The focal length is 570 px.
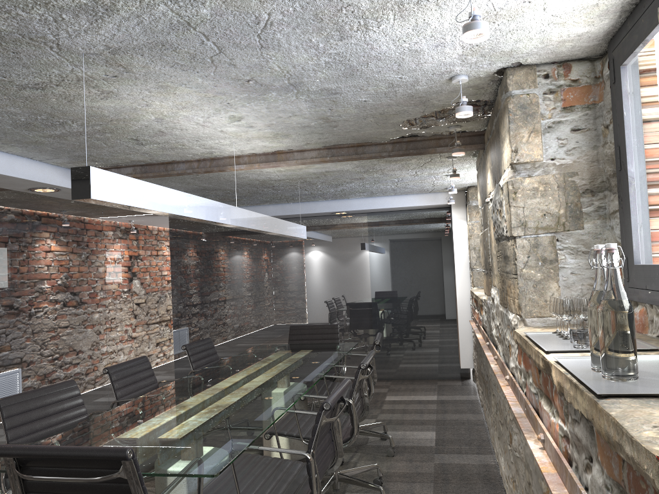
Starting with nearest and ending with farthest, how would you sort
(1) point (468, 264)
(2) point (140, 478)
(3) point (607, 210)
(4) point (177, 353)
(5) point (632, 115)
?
(2) point (140, 478) → (5) point (632, 115) → (3) point (607, 210) → (1) point (468, 264) → (4) point (177, 353)

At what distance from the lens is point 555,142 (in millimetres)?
2319

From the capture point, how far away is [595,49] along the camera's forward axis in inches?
87.3

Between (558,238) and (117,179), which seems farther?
(558,238)

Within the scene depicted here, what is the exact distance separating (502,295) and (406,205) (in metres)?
3.55

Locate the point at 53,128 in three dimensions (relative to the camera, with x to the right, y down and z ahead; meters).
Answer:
(-1.44, -0.62, 2.97)

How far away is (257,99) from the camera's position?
2643 millimetres

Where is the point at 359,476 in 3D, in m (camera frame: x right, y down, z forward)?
(0.19, 1.49, 3.68)

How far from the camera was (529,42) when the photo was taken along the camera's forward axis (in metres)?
2.11

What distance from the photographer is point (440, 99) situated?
278cm

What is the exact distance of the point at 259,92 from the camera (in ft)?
8.37

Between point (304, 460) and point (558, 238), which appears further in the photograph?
point (304, 460)

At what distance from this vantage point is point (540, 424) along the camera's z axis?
1717mm

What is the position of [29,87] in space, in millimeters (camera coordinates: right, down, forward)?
(-1223, -653, 2330)

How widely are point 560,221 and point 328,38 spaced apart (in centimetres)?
117

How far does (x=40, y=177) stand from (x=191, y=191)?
175 centimetres

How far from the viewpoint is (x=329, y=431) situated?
2.63 m

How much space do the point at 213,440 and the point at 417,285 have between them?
15.7 feet

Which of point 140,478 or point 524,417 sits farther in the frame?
point 524,417

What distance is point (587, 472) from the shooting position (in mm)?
1256

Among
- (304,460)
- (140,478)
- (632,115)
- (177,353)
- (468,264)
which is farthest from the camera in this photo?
(177,353)

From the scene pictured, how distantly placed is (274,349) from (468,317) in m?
2.51

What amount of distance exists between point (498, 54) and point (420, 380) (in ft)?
16.5
